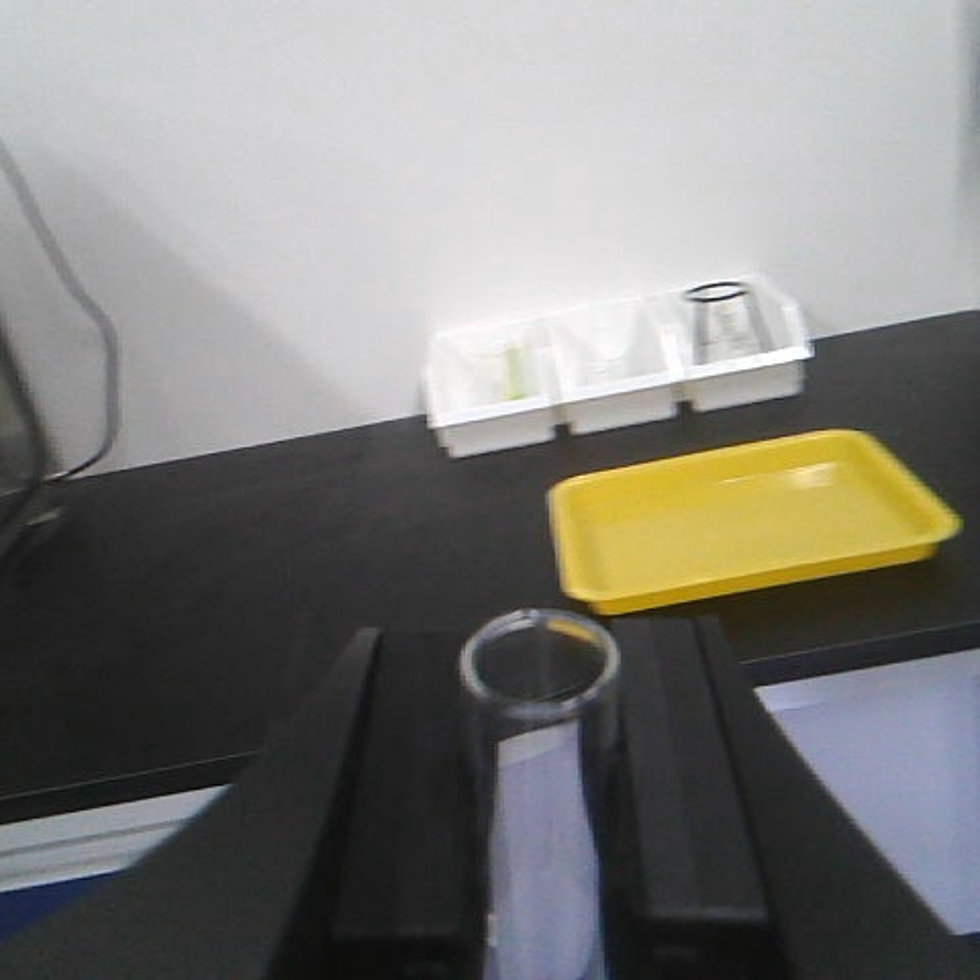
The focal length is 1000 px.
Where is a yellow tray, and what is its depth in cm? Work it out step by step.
Location: (756, 515)
Edge pixels: (557, 551), (923, 485)
Size in the image = sqrt((923 - 557)^2 + (551 - 485)^2) = 372 px
True size ≈ 33.2 cm
Depth = focal length * true size / size in the image = 1000 * 33.2 / 372 = 89.2 cm
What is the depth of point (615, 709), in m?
0.10
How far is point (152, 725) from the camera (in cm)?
82.6
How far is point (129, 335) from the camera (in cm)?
139.2
